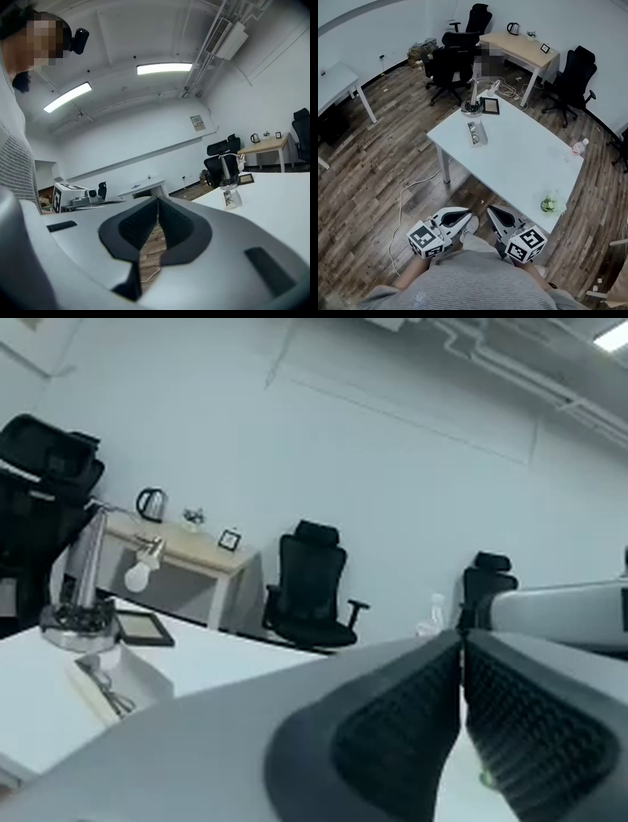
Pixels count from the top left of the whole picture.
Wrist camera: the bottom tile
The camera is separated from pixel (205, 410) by 8.7 ft.
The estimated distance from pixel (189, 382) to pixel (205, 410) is 0.9 ft.
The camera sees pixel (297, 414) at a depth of 8.8 ft.
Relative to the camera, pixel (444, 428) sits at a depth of 9.0 ft.
